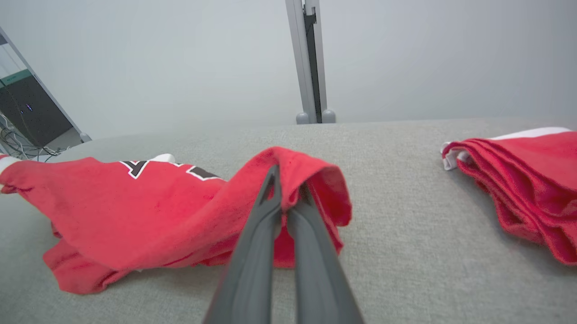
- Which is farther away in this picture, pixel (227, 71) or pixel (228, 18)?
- Pixel (227, 71) lies farther out.
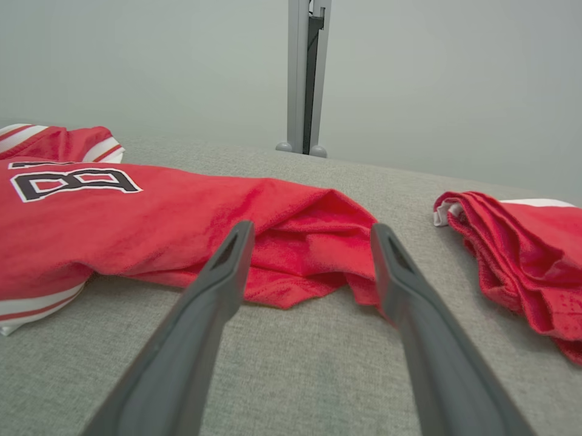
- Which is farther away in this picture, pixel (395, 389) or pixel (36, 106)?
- Pixel (36, 106) lies farther out.
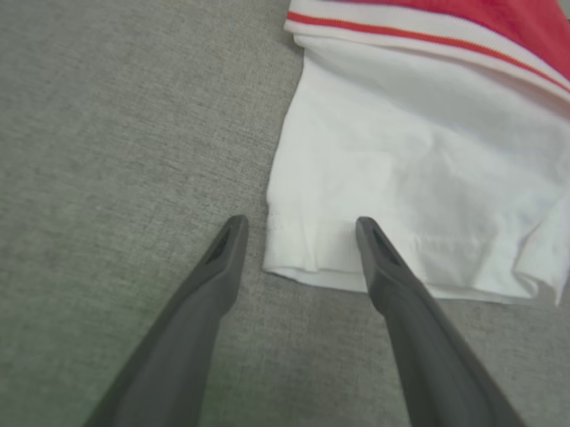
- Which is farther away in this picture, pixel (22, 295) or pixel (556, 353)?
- Pixel (556, 353) lies farther out.
